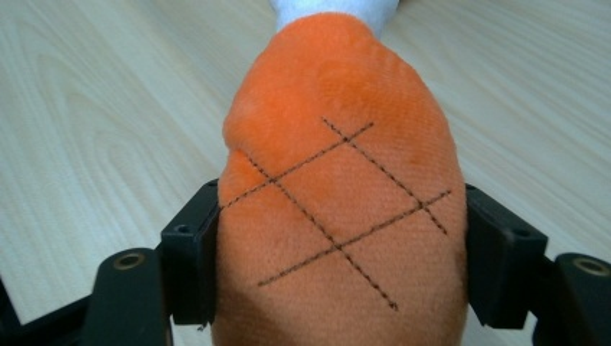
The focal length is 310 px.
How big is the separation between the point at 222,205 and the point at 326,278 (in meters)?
0.031

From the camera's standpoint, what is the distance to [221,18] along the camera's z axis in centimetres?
21.2

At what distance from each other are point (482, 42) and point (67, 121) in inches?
10.04

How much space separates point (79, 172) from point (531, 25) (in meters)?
0.284

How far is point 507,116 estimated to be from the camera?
6.78 inches

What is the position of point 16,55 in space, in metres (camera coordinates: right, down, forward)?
(-0.189, -0.077, 0.204)

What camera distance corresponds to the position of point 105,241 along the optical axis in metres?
0.150

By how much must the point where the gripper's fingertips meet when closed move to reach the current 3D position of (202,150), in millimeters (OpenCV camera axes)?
(-64, -18, 58)

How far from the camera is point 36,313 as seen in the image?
0.451ft

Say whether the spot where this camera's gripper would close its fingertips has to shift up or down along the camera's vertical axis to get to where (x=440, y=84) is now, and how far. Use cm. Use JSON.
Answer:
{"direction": "up", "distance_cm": 5.8}

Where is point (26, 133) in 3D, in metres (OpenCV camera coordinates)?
(-0.160, -0.023, 0.178)

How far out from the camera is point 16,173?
0.167m

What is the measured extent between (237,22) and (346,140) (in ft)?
0.574

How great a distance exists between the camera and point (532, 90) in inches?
7.03

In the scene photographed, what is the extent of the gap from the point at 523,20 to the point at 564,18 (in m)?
0.026

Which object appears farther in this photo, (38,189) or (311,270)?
(38,189)

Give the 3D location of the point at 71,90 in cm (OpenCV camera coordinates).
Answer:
(-14.3, -5.1, 19.0)

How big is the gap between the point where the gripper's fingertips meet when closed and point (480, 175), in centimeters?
9.3

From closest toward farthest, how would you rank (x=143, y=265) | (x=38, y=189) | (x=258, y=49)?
(x=143, y=265), (x=38, y=189), (x=258, y=49)

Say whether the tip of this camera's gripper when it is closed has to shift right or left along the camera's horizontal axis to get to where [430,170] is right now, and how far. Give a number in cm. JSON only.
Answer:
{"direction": "right", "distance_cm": 2.0}

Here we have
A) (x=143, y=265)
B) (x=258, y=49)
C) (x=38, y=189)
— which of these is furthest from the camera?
(x=258, y=49)

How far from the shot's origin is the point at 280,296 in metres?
0.066

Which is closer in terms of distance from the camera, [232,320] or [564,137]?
[232,320]

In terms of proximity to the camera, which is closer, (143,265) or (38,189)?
(143,265)

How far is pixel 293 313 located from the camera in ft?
0.211

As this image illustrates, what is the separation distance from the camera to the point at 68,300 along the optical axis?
0.457ft

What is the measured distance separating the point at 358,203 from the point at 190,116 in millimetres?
140
